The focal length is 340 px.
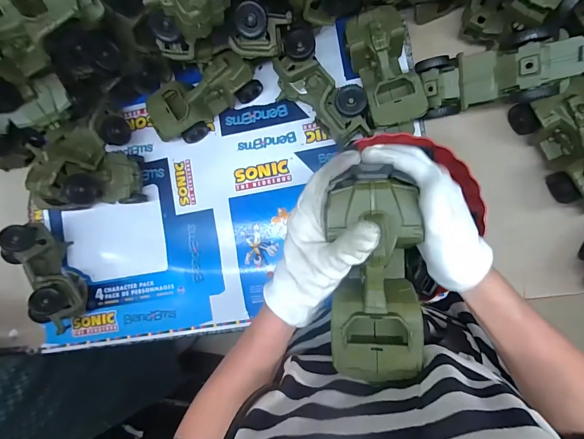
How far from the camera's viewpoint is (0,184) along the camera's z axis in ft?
2.121

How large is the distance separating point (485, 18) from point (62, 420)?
0.948 meters

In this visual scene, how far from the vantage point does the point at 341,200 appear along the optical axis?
0.290 metres

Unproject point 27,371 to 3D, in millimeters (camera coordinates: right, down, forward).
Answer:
(-461, 264, 590)

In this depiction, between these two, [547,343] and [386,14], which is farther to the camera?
[386,14]

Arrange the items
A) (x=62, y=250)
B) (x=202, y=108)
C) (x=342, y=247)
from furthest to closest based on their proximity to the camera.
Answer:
(x=62, y=250) > (x=202, y=108) > (x=342, y=247)

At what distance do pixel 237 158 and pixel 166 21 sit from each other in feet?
0.704

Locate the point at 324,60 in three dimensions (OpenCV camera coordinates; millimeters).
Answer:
(52, -253, 541)

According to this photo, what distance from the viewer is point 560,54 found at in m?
0.392

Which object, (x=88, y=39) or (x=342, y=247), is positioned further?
(x=88, y=39)

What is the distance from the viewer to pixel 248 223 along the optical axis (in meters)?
0.565

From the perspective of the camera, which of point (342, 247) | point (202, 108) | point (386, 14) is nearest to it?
point (342, 247)

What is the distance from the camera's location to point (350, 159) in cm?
29.8

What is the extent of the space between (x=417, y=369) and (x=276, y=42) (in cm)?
43.7

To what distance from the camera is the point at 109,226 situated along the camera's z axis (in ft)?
2.015

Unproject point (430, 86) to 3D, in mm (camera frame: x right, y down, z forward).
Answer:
(193, -185, 469)

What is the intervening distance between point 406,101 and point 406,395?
0.377 meters

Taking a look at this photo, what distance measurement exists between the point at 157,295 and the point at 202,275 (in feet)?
0.298

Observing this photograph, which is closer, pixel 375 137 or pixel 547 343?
pixel 547 343

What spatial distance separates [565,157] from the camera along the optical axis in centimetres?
47.5

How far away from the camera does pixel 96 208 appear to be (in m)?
0.623

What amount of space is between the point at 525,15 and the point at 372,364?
1.451ft

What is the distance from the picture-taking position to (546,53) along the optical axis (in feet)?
1.294
